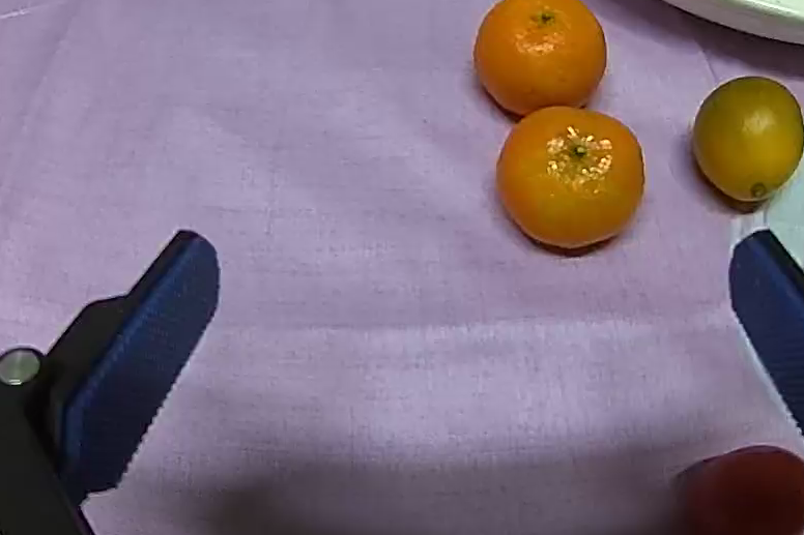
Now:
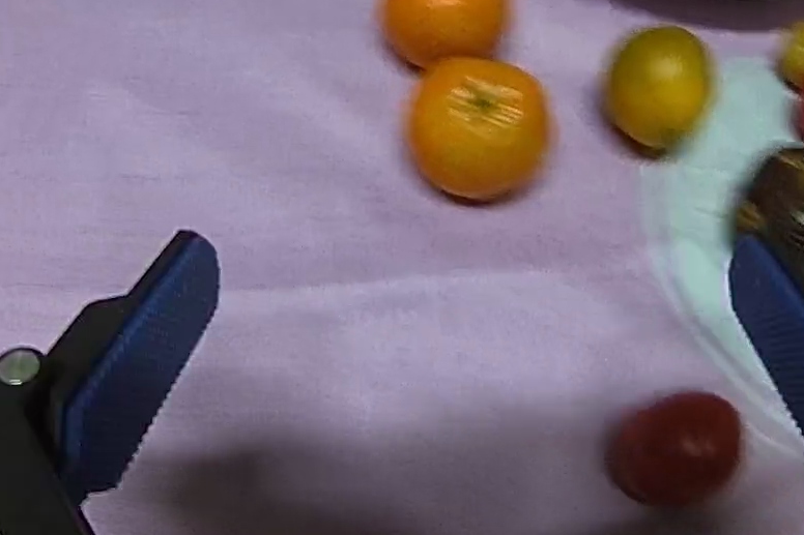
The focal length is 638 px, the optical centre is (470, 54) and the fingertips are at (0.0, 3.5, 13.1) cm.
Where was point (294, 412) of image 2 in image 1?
[362, 449]
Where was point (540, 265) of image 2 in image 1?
[626, 317]
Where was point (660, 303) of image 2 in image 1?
[741, 359]
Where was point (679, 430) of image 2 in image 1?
[750, 487]
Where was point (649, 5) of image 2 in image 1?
[740, 55]
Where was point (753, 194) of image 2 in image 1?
out of view
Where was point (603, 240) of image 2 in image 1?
[690, 295]
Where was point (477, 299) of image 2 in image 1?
[561, 349]
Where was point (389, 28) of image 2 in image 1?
[483, 73]
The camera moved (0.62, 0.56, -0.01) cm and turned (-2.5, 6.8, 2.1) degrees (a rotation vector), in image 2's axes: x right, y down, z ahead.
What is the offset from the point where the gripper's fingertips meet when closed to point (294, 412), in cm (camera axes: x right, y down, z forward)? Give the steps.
Same point in image 1: (362, 449)
Lens distortion: too large to triangulate
Depth ≈ 13.5 cm
Right of the camera ≈ -4.3 cm
Down from the camera ≈ 8.8 cm
Offset = (right, down, depth) - fingertips = (-4.3, 8.8, 13.5) - (0.0, 3.5, 13.1) = (-4.3, 5.3, 0.4) cm
Would the fingertips close on that exact spot? no
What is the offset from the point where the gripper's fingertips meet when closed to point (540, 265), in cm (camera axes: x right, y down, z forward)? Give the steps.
Same point in image 1: (626, 317)
Lens distortion: too large to triangulate
Depth ≈ 17.2 cm
Right of the camera ≈ 2.0 cm
Down from the camera ≈ 6.0 cm
Offset = (right, down, depth) - fingertips = (2.0, 6.0, 17.2) - (0.0, 3.5, 13.1) = (2.0, 2.5, 4.1) cm
Would the fingertips close on that exact spot? no
